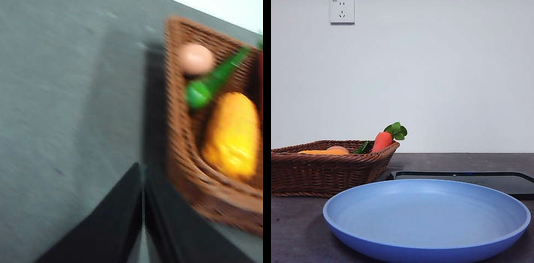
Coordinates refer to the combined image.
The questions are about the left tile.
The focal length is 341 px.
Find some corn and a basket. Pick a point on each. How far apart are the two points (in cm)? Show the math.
Corn: at (232, 134), depth ≈ 29.7 cm
Basket: at (258, 210), depth ≈ 22.8 cm
Gap in the image plane ≈ 4.1 cm
Depth gap = 29.7 − 22.8 = 6.9 cm
Total distance = √(gap in the image plane² + depth gap²) = √(4.1² + 6.9²) = 8.0 cm
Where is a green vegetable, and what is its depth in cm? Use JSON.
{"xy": [213, 81], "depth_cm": 40.7}
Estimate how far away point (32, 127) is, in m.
0.291
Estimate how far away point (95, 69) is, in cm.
40.3
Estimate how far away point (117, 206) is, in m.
0.090
